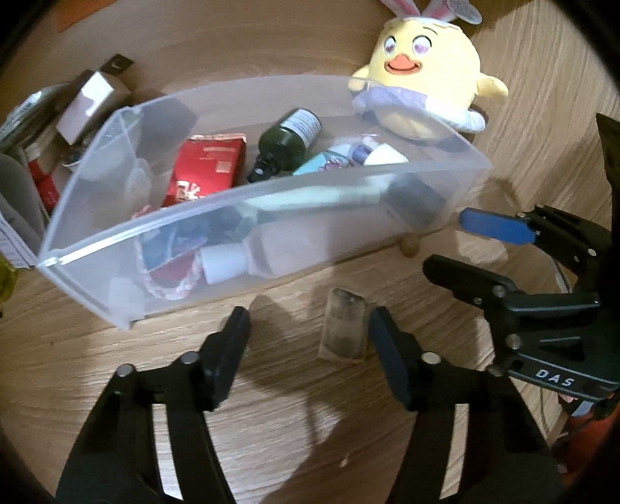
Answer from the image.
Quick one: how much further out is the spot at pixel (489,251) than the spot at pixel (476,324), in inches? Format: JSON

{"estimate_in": 1.6}

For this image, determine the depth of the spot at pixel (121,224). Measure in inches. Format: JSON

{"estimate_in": 2.5}

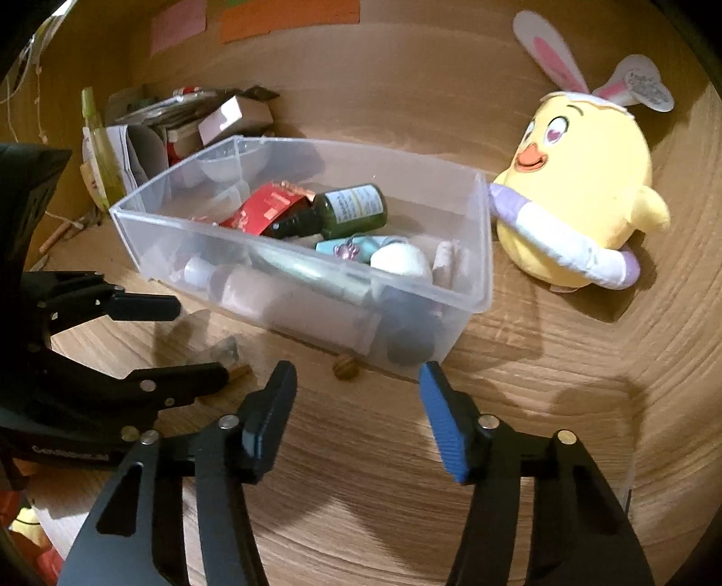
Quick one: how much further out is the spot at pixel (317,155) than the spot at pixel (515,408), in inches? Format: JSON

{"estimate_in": 3.8}

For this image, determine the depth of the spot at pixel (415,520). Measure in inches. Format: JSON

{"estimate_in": 3.9}

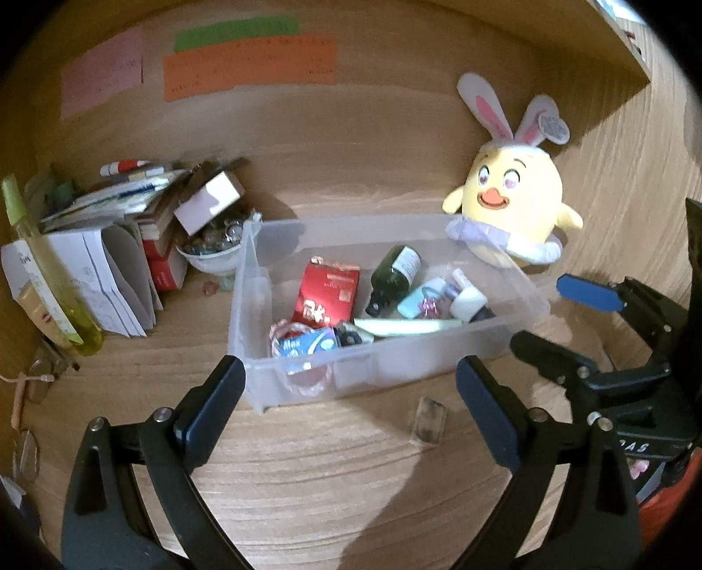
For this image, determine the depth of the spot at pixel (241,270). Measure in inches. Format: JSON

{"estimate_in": 7.8}

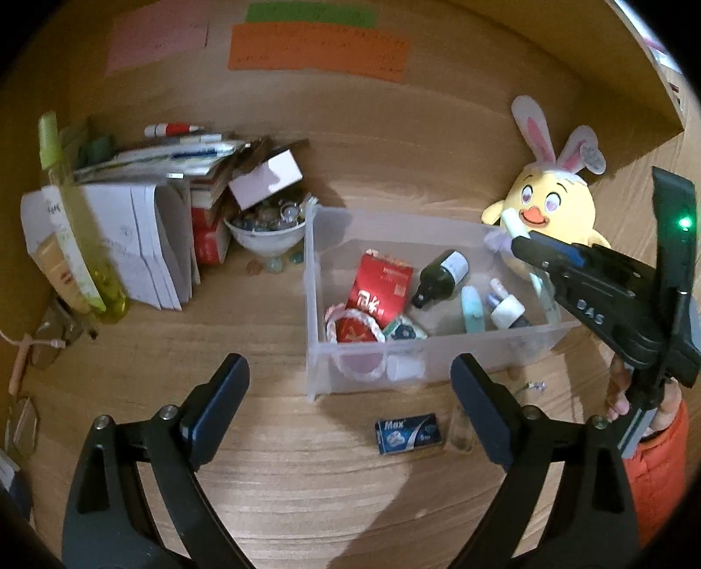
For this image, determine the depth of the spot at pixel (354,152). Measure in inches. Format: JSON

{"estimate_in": 12.5}

